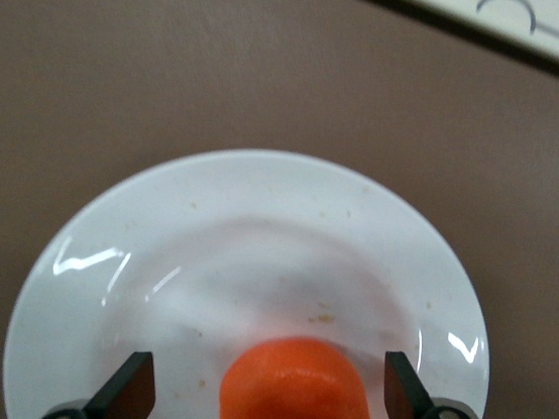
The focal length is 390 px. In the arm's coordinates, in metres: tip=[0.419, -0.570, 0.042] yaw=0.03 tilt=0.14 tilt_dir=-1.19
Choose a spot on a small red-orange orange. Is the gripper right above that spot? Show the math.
Small red-orange orange: at (294, 390)
Spot straight below the gripper: (271, 313)
Offset right in the image ≈ 0.010 m
Offset up in the image ≈ -0.012 m
Image right, in the arm's axes = (cos(yaw), sin(yaw)) = (cos(0.03), sin(0.03)) = (1.000, 0.030)
Image up, in the arm's axes = (-sin(yaw), cos(yaw)) = (-0.030, 1.000)
Move = offset right × image right + offset up × image up = 0.010 × (1.000, 0.030) + (-0.012) × (-0.030, 1.000) = (0.010, -0.012) m
Goal = tip + move = (0.419, -0.570) + (0.010, -0.012) = (0.429, -0.582) m
Length of the move = √(0.010² + (-0.012)²) = 0.016 m
Lined up (within 0.02 m)? 0.016 < 0.02, so yes
